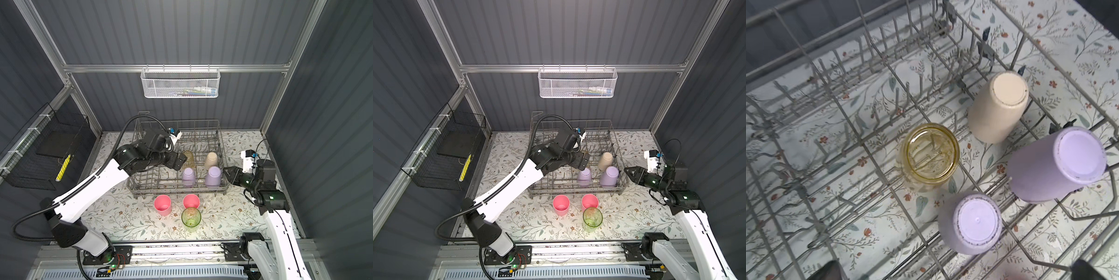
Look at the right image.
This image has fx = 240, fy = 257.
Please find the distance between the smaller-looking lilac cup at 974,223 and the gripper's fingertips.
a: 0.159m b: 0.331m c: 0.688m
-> a: 0.159m
